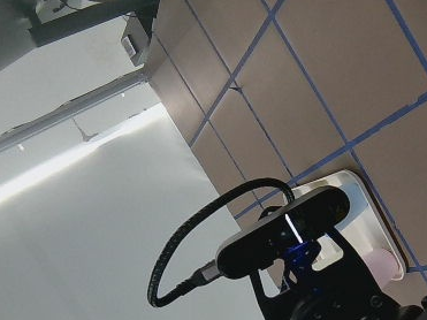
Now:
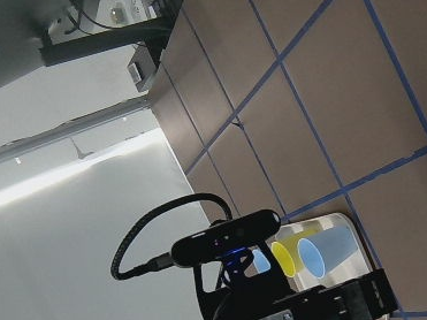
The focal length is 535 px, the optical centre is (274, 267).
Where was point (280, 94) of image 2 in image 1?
[275, 52]
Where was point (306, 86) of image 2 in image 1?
[302, 40]
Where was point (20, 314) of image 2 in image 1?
[41, 301]
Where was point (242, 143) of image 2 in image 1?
[242, 108]
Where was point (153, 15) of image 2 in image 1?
out of view
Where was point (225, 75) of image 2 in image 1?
[218, 38]
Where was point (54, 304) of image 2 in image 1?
[74, 288]
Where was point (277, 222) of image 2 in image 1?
moved
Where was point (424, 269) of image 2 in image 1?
out of view
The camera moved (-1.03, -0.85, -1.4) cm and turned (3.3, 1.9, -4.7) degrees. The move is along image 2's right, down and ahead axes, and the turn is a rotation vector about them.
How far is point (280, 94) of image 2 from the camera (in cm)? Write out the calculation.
Match in image 1: (275, 52)
Lens distortion: small
With the camera's turn undone = (275, 52) rotated by (-3.3, -1.9, 4.7) degrees = (273, 87)
Disparity in x = 273 - 280 = -7 px, too small to triangulate
Depth ≈ 92.6 cm
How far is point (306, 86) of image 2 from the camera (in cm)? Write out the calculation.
Match in image 1: (302, 40)
Lens distortion: small
With the camera's turn undone = (302, 40) rotated by (-3.3, -1.9, 4.7) degrees = (301, 78)
Disparity in y = 78 - 86 = -8 px, too small to triangulate
Depth ≈ 85.2 cm
